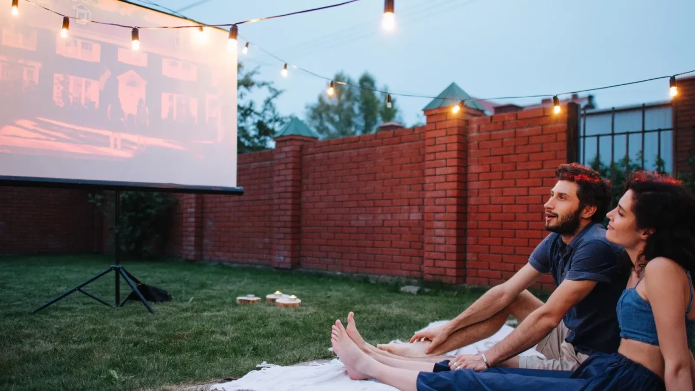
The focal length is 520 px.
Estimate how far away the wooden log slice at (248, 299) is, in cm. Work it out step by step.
Edges: (236, 299), (261, 299)
Real span ≈ 25.4 cm
Span in pixels = 261 - 236 = 25 px
Distance from the camera = focal length × real span / span in pixels = 520 × 25.4 / 25 = 528.3 cm
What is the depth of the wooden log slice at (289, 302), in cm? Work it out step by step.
Edges: (275, 303), (301, 303)
Real span ≈ 25.2 cm
Span in pixels = 301 - 275 = 26 px
Distance from the camera = focal length × real span / span in pixels = 520 × 25.2 / 26 = 504.0 cm
